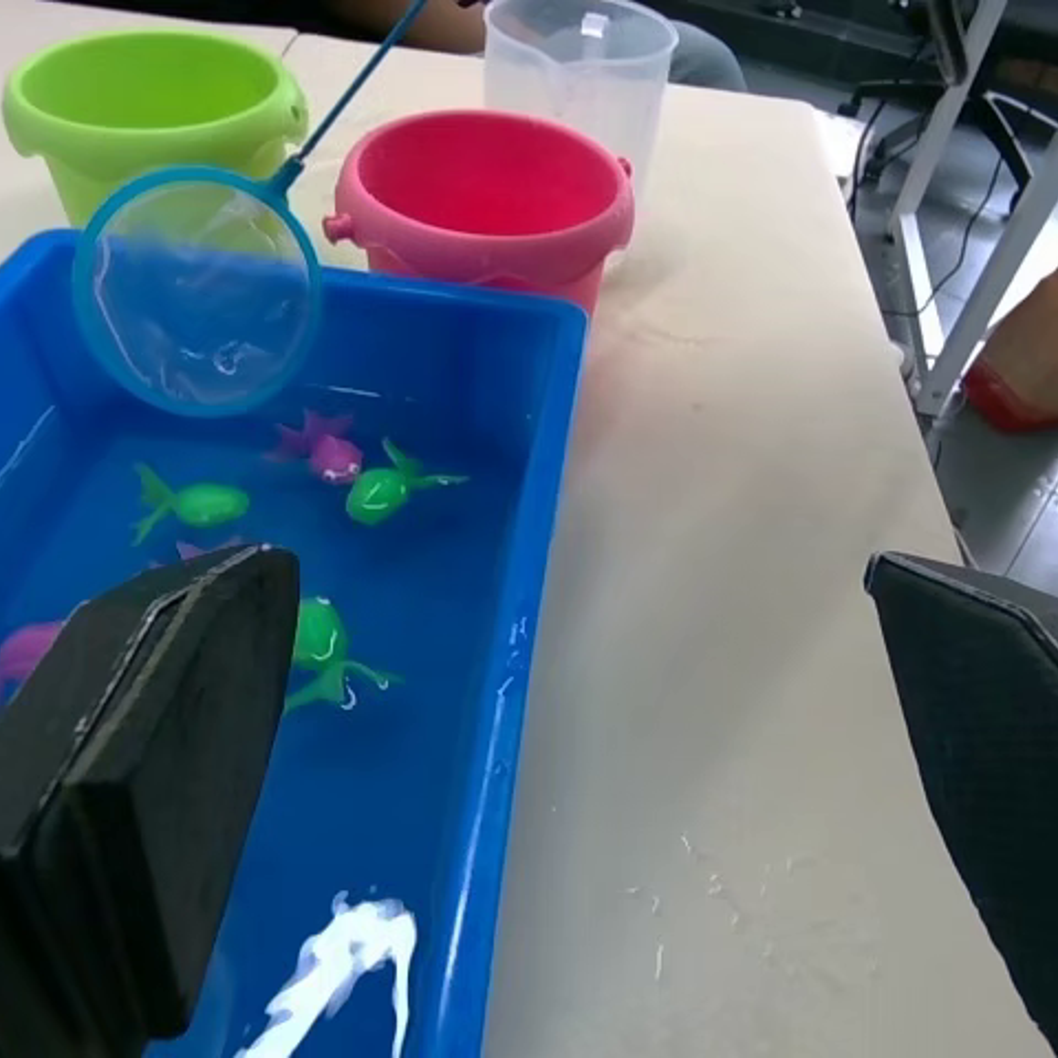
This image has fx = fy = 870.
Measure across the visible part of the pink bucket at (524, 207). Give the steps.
Real span ~ 10.3 cm
Opposite edges: (342, 172), (630, 228)
Span in the image = sqrt((630 - 342)**2 + (228 - 172)**2) = 293 px
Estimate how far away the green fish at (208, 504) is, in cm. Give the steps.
Real span ~ 3.4 cm
Opposite edges: (144, 504), (247, 504)
Span in the image = 247 - 144 = 103 px
Depth = focal length * real span / span in the image = 870 * 3.4 / 103 = 28.7 cm
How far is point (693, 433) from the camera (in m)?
0.362
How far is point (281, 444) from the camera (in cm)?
30.0
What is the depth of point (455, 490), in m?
0.298
